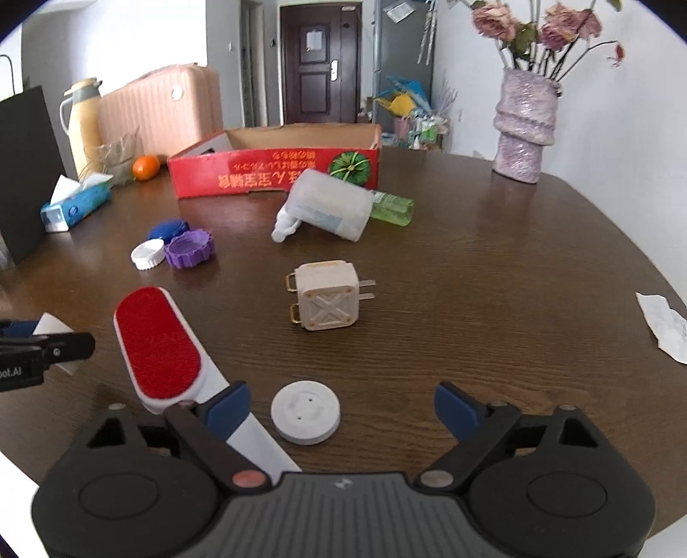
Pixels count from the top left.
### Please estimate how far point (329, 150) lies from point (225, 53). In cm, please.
Just about 317.6 centimetres.

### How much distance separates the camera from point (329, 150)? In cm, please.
Estimated at 39.3 centimetres.

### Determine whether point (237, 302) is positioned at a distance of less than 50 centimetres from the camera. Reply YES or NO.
YES.

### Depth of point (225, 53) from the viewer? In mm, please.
It's about 2226 millimetres away.

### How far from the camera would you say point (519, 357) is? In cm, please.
About 22.0 centimetres.

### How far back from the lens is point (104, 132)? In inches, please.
Point (104, 132) sits about 20.8 inches away.

